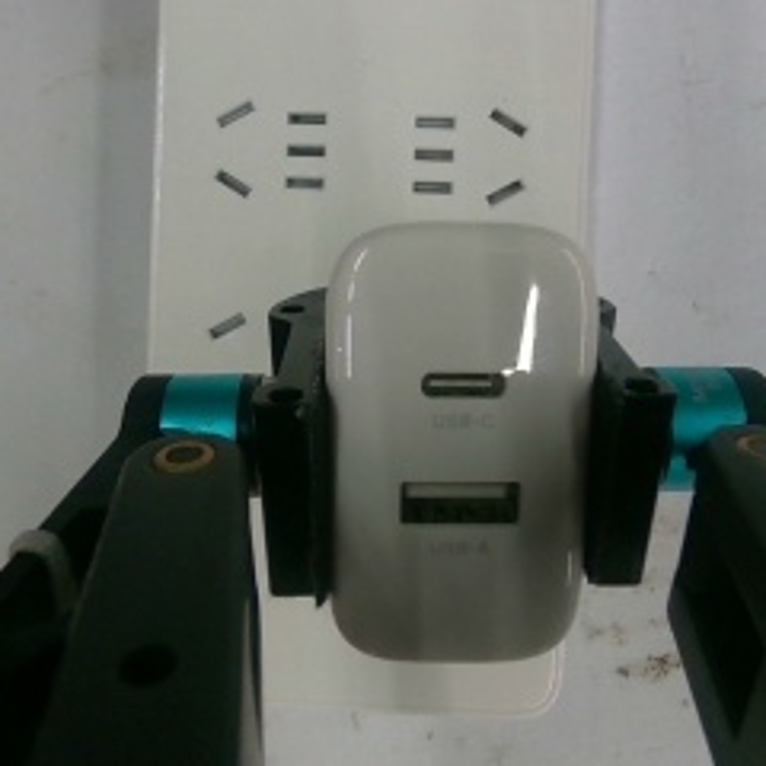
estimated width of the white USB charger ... 2.7 centimetres.
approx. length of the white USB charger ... 4.8 centimetres.
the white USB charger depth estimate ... 7.5 centimetres.
